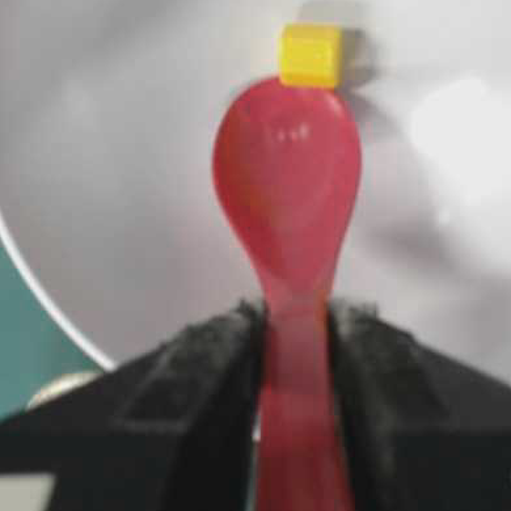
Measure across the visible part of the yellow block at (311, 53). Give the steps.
Actual span ≈ 1.5 cm
Endpoints: (309, 86), (314, 24)
Apparent span = √((314 - 309)² + (86 - 24)²) = 62 px
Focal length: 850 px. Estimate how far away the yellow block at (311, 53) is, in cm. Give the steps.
Distance = focal length · actual span / apparent span = 850 · 1.5 / 62 = 20.6 cm
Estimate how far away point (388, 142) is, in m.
0.212
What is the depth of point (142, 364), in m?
0.111
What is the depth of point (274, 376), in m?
0.130
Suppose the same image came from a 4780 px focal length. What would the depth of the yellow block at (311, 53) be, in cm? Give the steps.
Distance = focal length · actual span / apparent span = 4780 · 1.5 / 62 = 115.6 cm
